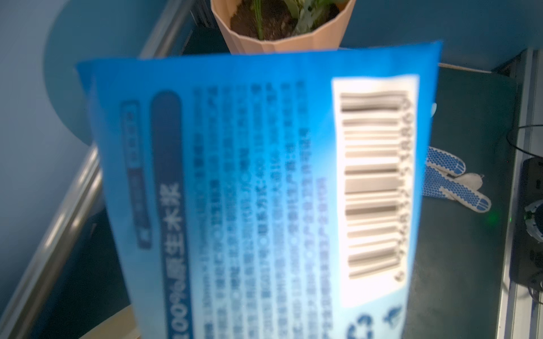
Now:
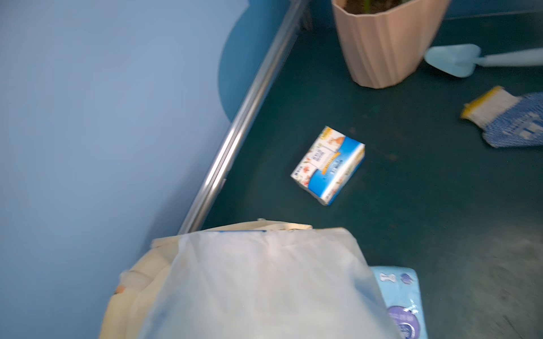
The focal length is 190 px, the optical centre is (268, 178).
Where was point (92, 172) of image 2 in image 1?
out of view
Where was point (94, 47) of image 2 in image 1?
out of view
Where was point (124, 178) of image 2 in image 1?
out of view
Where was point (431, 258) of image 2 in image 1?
hidden
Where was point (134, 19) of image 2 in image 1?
out of view
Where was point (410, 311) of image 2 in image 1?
out of view
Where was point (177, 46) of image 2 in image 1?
out of view
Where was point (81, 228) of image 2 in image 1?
out of view
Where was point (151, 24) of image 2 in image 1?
out of view
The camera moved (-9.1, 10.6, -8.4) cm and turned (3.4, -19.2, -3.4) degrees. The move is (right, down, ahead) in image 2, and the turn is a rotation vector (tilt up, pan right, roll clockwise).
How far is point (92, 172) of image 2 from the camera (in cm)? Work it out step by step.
Same point in image 1: out of view, so can't triangulate
Estimated depth ≈ 32.6 cm
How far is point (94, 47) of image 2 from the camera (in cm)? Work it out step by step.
Same point in image 1: out of view, so can't triangulate
Estimated depth ≈ 28.3 cm
